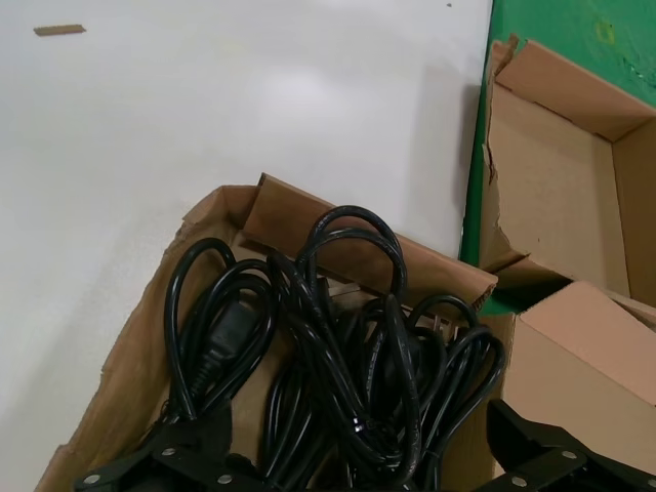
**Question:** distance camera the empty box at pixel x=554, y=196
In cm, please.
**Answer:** 40.3 cm

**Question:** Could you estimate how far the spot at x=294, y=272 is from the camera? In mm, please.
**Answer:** 224 mm

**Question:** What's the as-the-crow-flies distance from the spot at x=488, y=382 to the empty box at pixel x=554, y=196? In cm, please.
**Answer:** 24.2 cm

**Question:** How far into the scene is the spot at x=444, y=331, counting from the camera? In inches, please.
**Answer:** 11.6 in

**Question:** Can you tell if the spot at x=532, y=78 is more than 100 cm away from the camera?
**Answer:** no

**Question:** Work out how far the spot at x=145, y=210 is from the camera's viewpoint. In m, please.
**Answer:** 0.275 m

